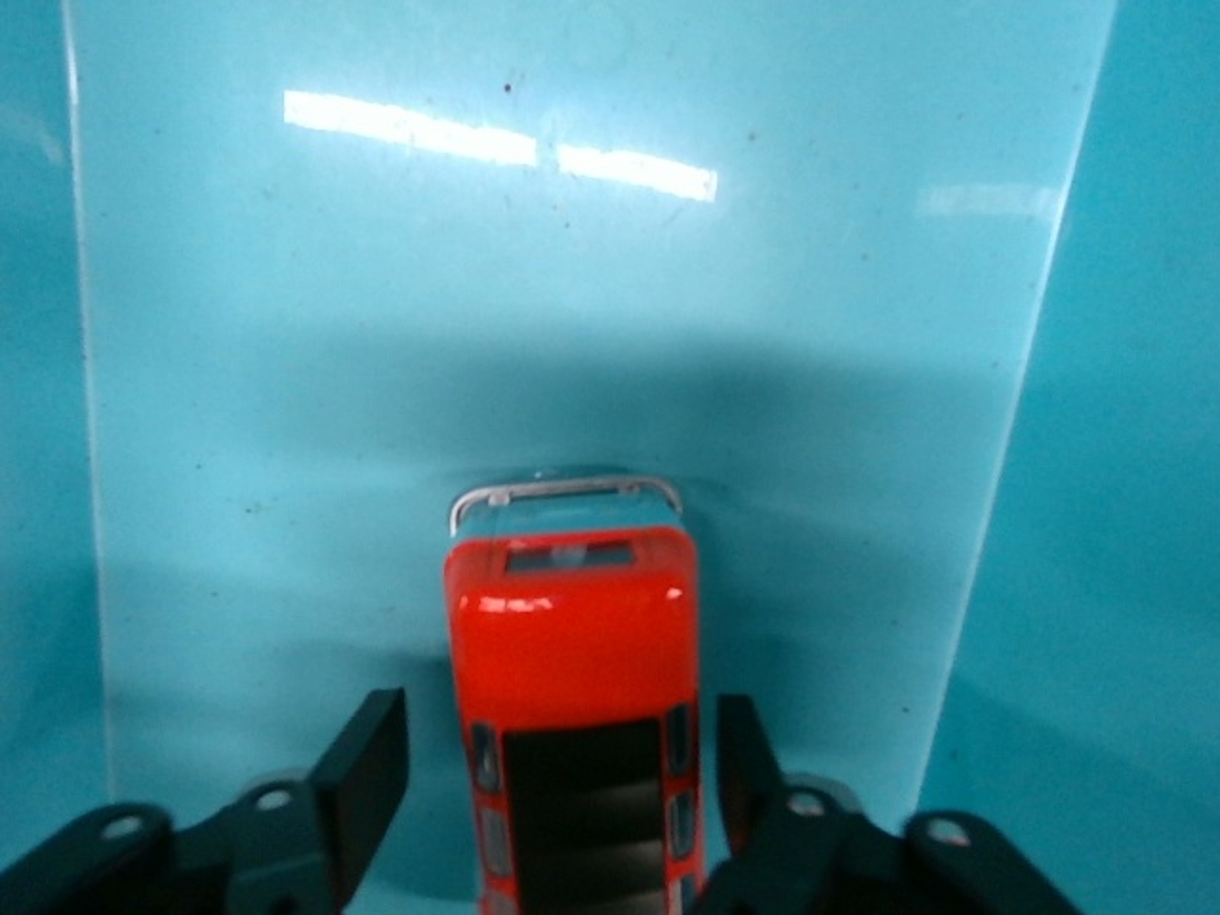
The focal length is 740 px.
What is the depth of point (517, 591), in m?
0.129
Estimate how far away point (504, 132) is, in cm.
16.0
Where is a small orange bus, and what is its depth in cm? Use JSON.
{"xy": [572, 628], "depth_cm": 12.9}
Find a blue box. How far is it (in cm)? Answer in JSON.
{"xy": [1125, 477], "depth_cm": 14.3}
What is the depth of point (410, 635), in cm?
18.7
